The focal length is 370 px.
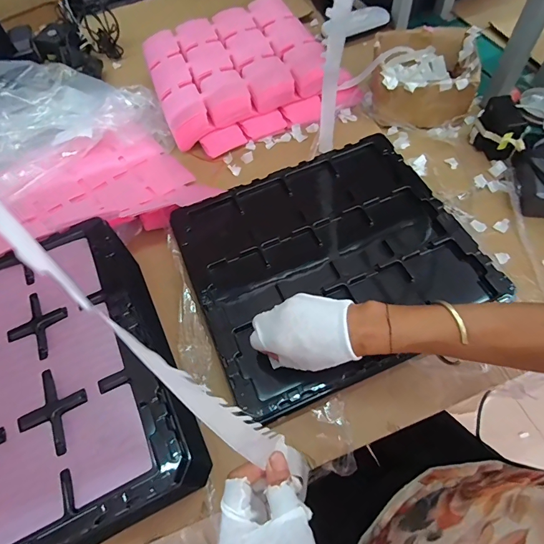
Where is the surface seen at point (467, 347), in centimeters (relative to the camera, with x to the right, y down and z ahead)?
(18.6, 7.2, 35.4)

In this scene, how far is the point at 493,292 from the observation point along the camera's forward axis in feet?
1.554

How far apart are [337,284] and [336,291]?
1.0 centimetres

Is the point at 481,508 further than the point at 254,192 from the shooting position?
No

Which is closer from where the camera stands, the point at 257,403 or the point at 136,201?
the point at 257,403

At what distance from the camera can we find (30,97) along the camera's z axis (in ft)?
2.355

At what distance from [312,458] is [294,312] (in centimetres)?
18.4

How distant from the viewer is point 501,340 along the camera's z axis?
0.346 meters

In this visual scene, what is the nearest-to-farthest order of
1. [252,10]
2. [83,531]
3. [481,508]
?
[83,531], [481,508], [252,10]

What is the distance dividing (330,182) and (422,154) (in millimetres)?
187

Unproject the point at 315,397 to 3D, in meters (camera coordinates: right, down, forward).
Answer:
(0.053, 0.151, 0.443)

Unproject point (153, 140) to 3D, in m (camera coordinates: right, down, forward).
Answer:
(-0.227, -0.253, 0.716)

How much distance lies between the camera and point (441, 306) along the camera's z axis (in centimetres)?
37.1

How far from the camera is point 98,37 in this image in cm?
92.4

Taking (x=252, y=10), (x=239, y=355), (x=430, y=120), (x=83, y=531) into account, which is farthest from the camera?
(x=252, y=10)

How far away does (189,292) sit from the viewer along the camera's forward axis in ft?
1.722

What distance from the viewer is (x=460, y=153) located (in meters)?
0.658

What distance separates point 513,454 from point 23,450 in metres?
1.332

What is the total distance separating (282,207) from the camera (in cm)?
56.9

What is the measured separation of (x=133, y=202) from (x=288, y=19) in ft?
1.619

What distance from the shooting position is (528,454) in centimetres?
113.8

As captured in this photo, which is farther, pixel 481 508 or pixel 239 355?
pixel 239 355

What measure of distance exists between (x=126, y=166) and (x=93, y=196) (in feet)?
0.293
